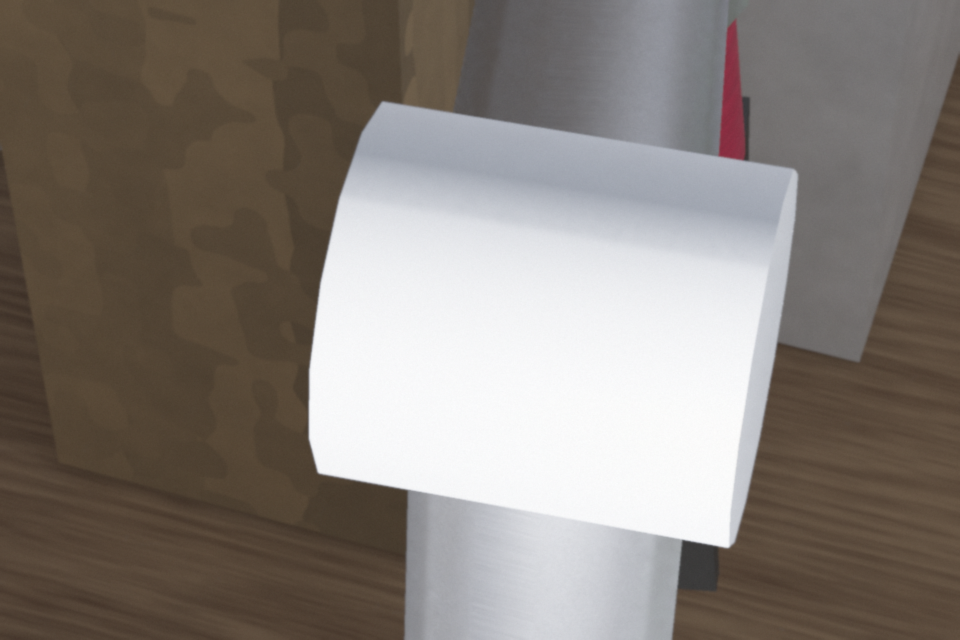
**how far is pixel column 607, row 13 from pixel column 675, row 624 in real life
(Unit: feet)**
5.0ft

**how far is pixel column 711, row 249 from pixel column 677, row 25 in real life
(Unit: feet)**
0.3ft

**how far is pixel column 207, row 164 from pixel column 298, row 381 in real life
(Unit: feet)**
0.6ft

**Is pixel column 607, row 13 in front of pixel column 207, row 164, as seen from the camera? Write 1 for yes and 0 for no.**
1

**So how far away from us is pixel column 282, row 472 in this picture, in feet?**
6.9ft

**I need the depth offset of pixel column 298, row 381 relative to pixel column 711, row 249, please. (Unit: feet)**
4.9ft

